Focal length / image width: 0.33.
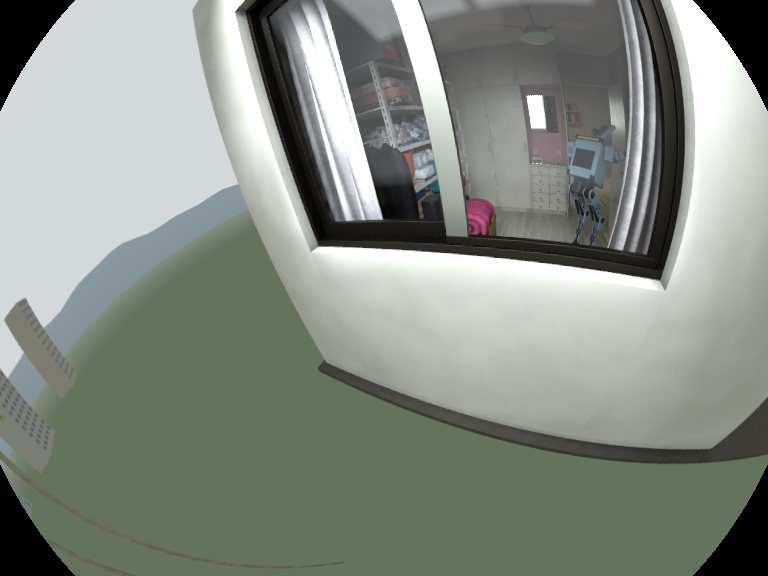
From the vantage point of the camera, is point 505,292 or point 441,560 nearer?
point 505,292

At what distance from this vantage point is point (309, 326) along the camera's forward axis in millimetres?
1707

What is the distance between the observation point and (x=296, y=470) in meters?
18.245

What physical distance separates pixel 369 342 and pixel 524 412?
3.020 ft

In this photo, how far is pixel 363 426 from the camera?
21312 millimetres

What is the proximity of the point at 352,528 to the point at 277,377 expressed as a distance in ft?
66.583

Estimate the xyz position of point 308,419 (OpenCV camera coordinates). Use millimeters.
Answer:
(-7748, 13494, 22969)

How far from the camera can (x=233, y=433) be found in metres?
22.319

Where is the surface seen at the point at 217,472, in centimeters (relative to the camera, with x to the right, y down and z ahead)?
(-1783.2, 1976.0, 1801.1)

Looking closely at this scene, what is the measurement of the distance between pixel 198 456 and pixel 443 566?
27.709 m

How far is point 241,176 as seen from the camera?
111.9 centimetres

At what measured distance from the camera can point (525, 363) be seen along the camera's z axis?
34.15 inches

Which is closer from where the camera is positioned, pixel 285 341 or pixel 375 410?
pixel 375 410

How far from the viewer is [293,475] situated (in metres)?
17.819

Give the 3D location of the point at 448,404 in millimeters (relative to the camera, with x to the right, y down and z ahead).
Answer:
(381, 688, 1364)

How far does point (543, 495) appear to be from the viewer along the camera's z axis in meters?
11.721

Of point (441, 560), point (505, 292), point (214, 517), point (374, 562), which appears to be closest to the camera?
point (505, 292)

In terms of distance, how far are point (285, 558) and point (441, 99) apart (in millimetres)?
25776

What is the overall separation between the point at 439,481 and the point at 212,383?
32.594 metres

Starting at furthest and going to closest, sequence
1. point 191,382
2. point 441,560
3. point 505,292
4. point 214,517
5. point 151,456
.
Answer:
point 191,382, point 151,456, point 214,517, point 441,560, point 505,292

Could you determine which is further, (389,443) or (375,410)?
(375,410)

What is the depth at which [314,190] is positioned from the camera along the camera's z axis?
1.070 meters

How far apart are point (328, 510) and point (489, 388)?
22.858 metres
